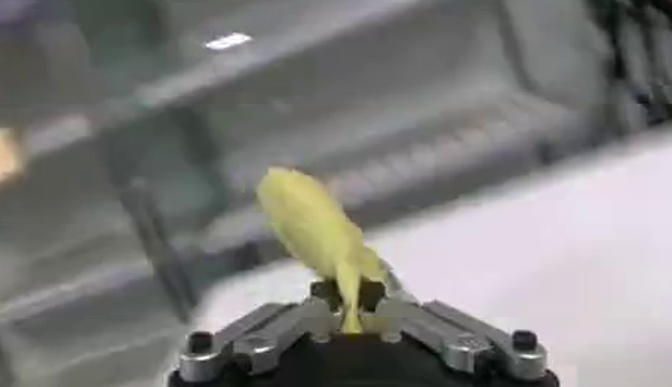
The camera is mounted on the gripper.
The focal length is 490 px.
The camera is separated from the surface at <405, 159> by 1135 mm.
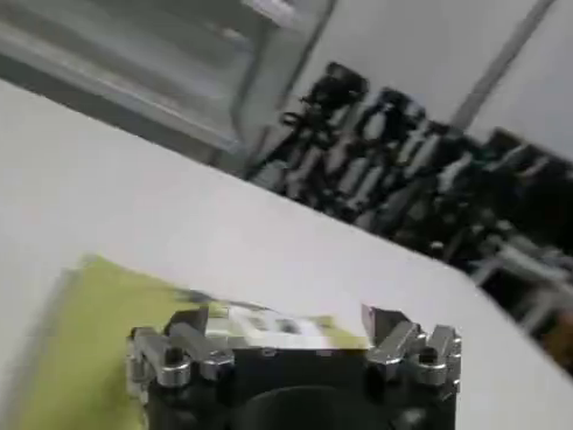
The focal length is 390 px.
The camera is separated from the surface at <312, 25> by 990 mm.
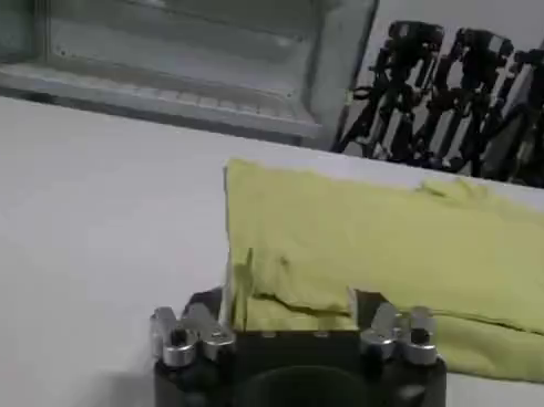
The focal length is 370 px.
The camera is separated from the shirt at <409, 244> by 365 mm.
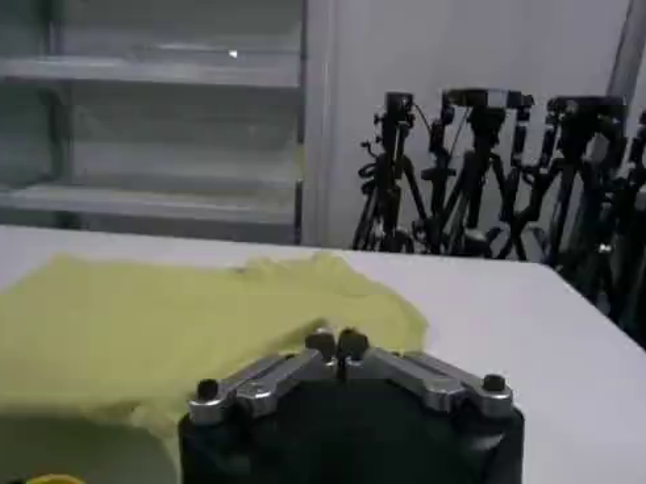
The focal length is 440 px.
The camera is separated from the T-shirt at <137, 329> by 461 mm.
